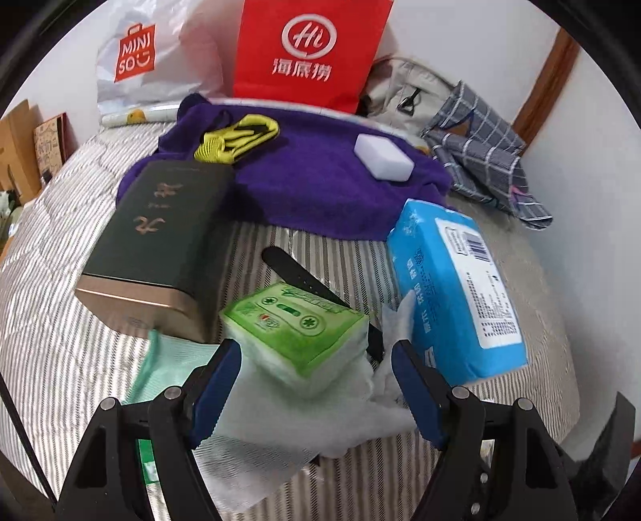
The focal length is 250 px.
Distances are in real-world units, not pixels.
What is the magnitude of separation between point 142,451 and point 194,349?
0.241 feet

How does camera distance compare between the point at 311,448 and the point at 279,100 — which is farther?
the point at 279,100

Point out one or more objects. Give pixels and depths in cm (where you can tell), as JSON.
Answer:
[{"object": "green tissue pack", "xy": [296, 325], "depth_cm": 12.4}, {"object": "white plastic shopping bag", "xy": [156, 55]}, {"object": "fuzzy purple towel", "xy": [320, 188]}, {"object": "white block", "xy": [382, 156], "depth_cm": 27.0}, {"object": "red paper bag", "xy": [313, 52]}, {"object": "dark rectangular tin", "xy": [160, 237], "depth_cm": 11.3}]

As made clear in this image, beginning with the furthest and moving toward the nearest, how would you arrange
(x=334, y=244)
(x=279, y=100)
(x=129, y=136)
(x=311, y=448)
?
(x=279, y=100)
(x=129, y=136)
(x=334, y=244)
(x=311, y=448)

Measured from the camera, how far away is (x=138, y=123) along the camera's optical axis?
27.4 cm

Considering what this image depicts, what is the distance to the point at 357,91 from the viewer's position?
13.16 inches

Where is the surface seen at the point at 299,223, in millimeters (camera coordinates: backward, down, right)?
(-213, -49, -15)

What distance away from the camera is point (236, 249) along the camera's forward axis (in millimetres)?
197

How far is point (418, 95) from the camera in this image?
331 millimetres

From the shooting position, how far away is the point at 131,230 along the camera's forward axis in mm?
110

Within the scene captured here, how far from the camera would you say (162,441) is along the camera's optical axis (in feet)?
0.146

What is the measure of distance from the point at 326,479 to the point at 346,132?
402 mm

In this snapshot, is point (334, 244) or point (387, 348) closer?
point (387, 348)

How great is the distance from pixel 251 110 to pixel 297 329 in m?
0.324

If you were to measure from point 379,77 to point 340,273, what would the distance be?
414 millimetres

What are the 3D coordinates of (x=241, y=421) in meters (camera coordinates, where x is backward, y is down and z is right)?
(-0.109, 0.074, -0.039)

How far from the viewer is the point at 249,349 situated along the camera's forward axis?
0.408ft

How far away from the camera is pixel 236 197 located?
0.184m
